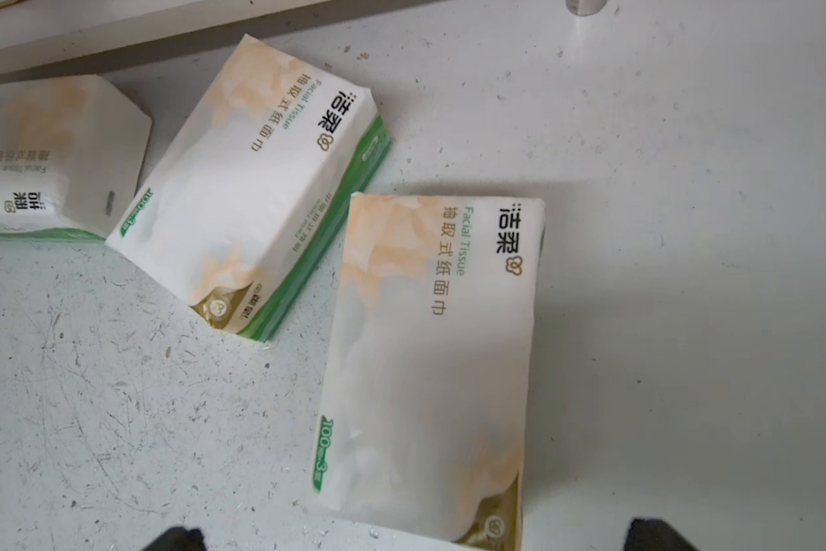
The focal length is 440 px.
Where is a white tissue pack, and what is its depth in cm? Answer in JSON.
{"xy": [419, 440], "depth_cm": 17.5}
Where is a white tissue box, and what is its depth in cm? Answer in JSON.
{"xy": [23, 163], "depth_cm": 26.3}
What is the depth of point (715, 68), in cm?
25.0
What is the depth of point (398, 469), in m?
0.174
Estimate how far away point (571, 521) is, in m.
0.208
